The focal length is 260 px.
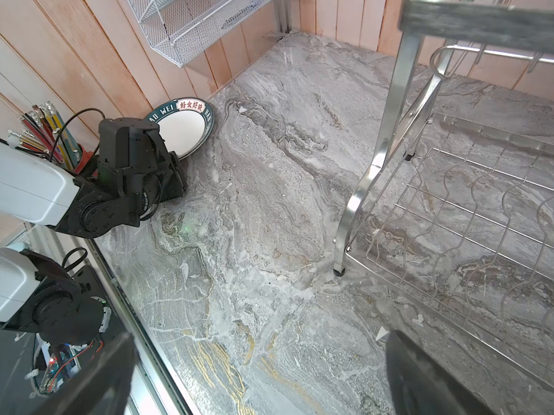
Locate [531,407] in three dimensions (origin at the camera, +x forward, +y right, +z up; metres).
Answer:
(0.291, 0.259, -0.190)

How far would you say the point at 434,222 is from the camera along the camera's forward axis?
1.298 ft

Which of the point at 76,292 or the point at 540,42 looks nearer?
the point at 540,42

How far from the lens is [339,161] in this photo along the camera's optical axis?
47.5 centimetres

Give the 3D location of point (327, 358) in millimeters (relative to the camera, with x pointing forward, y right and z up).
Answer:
(333, 61, -176)

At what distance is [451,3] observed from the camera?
0.301ft

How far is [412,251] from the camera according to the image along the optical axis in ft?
1.249

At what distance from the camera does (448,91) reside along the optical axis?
516 millimetres

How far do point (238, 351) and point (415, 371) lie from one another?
1.026ft

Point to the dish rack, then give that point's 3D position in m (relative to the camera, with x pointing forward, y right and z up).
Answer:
(507,29), at (0.089, 0.076, 0.055)

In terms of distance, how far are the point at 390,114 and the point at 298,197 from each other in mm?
245

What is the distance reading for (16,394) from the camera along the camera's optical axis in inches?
13.99

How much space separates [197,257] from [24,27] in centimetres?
45.2

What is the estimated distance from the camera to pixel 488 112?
47.6 centimetres

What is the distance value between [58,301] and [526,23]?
423mm

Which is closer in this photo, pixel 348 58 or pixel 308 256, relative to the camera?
pixel 308 256

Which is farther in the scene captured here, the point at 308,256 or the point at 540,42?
the point at 308,256

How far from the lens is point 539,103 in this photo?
0.470m
